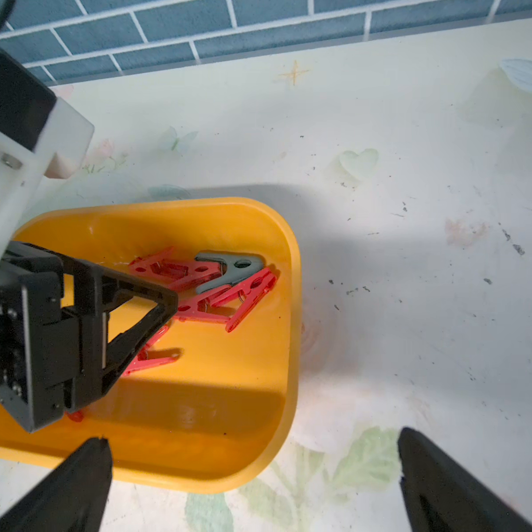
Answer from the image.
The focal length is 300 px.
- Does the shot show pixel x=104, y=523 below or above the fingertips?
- Pixel x=104, y=523 appears below the fingertips in the shot.
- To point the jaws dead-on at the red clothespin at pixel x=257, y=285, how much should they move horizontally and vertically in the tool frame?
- Move 0.3 inches right and 1.1 inches down.
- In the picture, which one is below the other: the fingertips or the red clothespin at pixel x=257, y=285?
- In the picture, the fingertips are below the red clothespin at pixel x=257, y=285.
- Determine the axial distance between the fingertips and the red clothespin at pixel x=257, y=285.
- It's 6.0 inches.
